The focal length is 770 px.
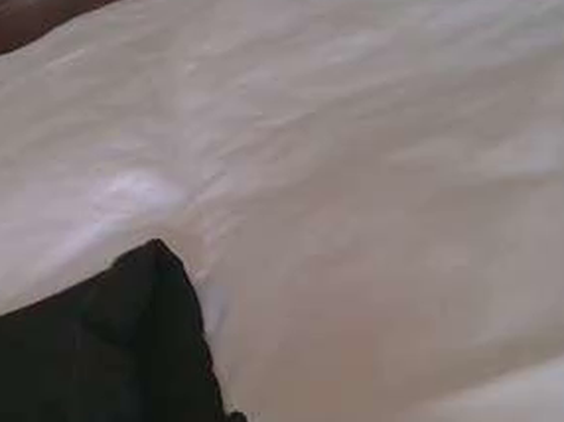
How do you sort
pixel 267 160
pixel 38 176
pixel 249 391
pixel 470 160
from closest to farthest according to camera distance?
pixel 249 391
pixel 470 160
pixel 267 160
pixel 38 176

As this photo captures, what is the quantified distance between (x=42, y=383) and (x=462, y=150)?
20.6 cm

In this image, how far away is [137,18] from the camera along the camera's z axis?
1.158 metres

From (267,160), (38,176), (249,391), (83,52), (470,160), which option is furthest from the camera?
(83,52)

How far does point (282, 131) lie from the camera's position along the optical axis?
510 millimetres

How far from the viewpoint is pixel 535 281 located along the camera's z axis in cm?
25.5

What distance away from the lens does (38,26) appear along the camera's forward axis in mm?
2946

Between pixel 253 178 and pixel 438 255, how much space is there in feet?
0.641

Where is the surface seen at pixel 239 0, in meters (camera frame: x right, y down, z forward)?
(-0.047, -0.221, 0.850)

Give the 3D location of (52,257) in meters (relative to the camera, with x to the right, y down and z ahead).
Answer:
(-0.146, 0.029, 0.483)

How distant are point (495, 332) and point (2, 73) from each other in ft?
3.728

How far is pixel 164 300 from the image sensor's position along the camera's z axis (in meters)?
0.332

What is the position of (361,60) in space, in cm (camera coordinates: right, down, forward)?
(5.5, -10.4, 56.6)

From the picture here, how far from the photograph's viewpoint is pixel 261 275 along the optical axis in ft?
1.106

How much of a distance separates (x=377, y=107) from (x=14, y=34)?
108.42 inches

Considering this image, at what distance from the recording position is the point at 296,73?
1.945ft

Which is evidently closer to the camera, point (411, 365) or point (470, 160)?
point (411, 365)

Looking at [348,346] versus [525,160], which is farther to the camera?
[525,160]

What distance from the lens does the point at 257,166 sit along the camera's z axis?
1.568ft

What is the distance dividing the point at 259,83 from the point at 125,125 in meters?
0.121

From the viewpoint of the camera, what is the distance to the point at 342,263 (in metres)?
0.310

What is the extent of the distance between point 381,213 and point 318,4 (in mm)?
435

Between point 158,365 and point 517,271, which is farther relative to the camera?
point 158,365
